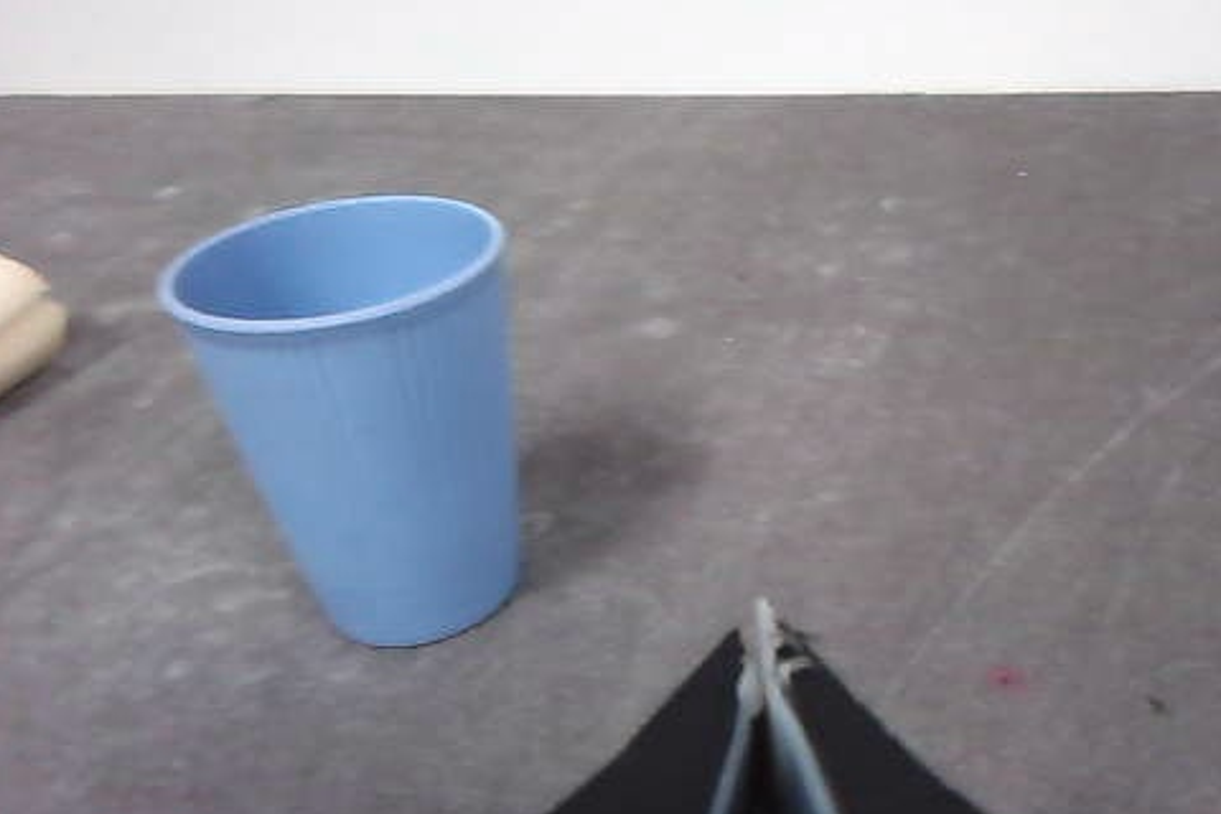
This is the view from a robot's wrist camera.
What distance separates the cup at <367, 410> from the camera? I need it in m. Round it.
0.26 metres
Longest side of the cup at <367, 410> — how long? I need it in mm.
118 millimetres
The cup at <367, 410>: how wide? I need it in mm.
69 millimetres
